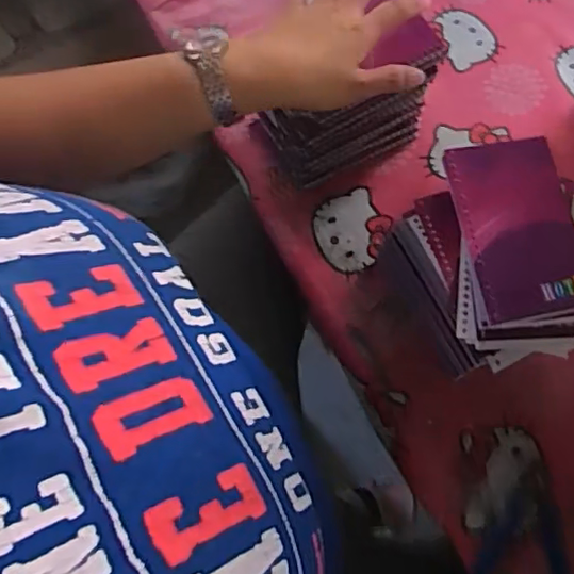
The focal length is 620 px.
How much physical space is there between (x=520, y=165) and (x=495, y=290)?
0.100 metres

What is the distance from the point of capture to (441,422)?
1.761 ft

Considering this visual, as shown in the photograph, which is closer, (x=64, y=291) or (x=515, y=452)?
(x=64, y=291)

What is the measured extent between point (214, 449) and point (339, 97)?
0.863 ft

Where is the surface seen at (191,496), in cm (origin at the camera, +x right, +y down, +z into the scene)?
(-3.3, 7.7, 26.3)

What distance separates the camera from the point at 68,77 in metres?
0.429

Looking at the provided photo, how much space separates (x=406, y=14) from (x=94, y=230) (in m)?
0.288

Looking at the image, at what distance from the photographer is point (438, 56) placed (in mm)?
487

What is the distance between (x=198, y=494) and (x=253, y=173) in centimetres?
40.9

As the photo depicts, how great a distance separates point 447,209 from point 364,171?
5.80 inches

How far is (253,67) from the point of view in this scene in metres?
0.417

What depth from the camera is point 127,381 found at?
276mm

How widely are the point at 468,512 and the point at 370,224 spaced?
10.22 inches

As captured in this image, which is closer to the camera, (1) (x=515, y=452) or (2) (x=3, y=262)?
(2) (x=3, y=262)

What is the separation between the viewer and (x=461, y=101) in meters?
0.614

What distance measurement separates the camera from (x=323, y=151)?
566 millimetres

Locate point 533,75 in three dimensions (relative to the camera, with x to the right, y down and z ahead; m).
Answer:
(0.265, -0.229, 0.610)

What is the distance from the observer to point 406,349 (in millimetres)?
559

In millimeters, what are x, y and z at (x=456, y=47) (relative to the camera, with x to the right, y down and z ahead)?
(187, -266, 636)

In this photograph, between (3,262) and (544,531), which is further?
(544,531)

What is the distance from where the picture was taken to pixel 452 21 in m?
0.645
